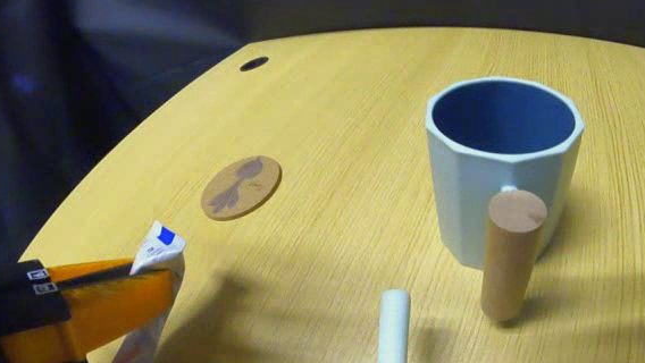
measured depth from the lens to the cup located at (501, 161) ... 0.14 meters
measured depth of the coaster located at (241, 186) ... 0.34 meters
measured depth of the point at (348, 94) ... 0.43 meters
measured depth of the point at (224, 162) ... 0.39 meters
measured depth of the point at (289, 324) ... 0.21 meters
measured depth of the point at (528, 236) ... 0.11 meters
